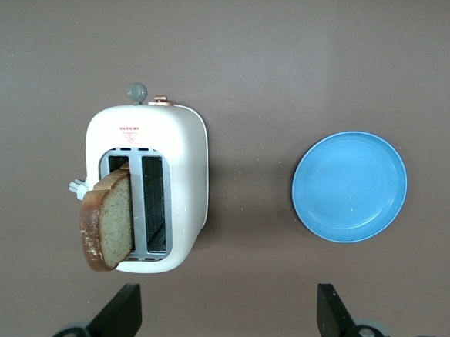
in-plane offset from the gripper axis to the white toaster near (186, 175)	left: 2.8 in; up: 1.8 in
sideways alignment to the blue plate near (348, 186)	right: 7.3 in
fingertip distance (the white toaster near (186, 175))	9.2 in
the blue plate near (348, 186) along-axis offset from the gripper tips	14.5 in
